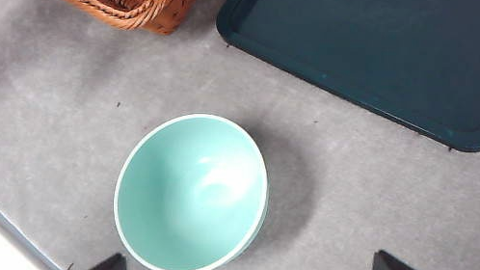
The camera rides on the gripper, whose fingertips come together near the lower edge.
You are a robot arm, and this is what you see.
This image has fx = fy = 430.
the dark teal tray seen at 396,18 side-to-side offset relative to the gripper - right by 4.8 inches
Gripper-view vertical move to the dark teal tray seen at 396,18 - up
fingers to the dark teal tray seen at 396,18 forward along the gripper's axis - 10.9 inches
